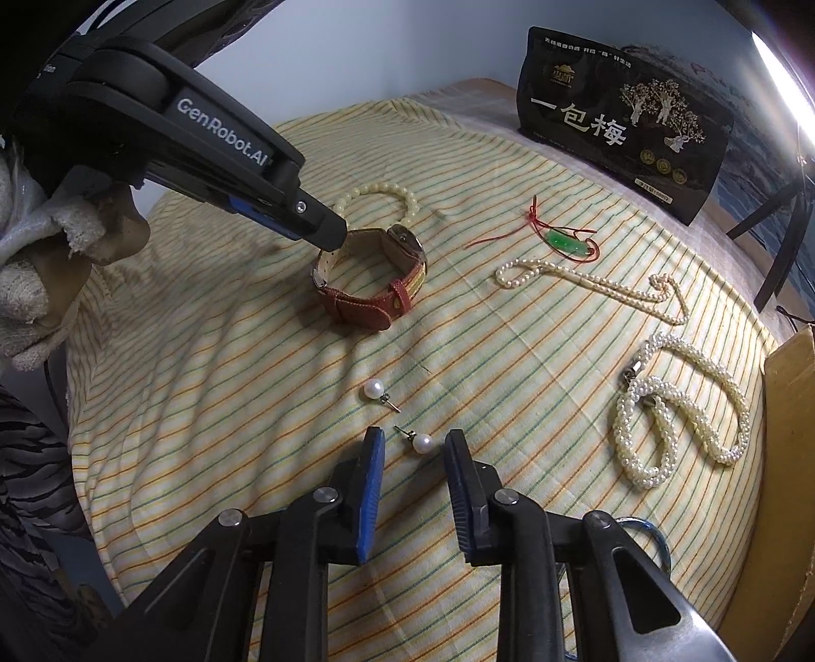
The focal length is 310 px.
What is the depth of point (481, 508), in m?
0.070
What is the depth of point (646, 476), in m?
0.103
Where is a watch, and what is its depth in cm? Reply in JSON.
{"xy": [375, 313], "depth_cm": 14.2}
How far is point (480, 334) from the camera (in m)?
0.149
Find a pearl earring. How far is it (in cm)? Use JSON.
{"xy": [375, 389], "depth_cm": 13.4}
